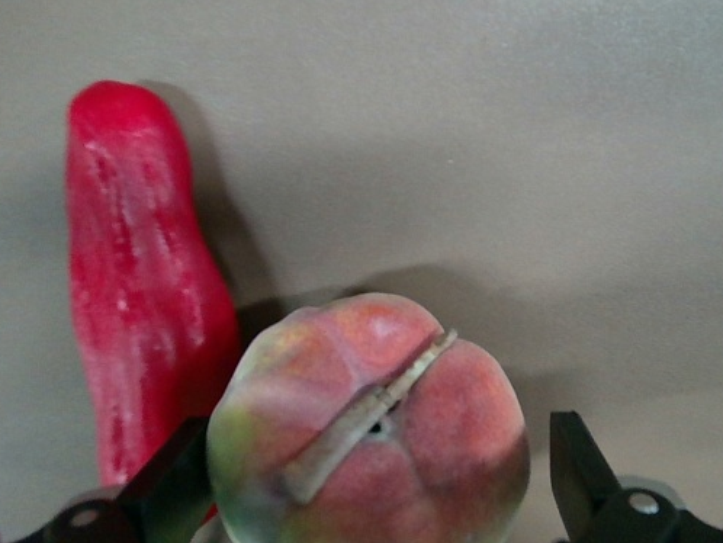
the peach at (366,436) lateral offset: 0.2 cm to the left
